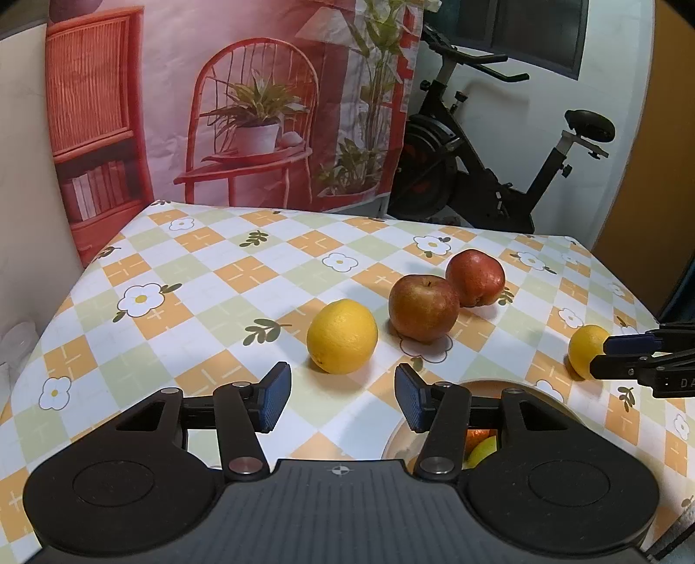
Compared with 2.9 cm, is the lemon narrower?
Nope.
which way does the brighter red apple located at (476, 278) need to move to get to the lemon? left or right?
Left.
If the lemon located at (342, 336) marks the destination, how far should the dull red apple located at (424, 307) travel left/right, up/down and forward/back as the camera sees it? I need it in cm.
Left 7.0 cm / down 1.9 cm / back 3.6 cm.
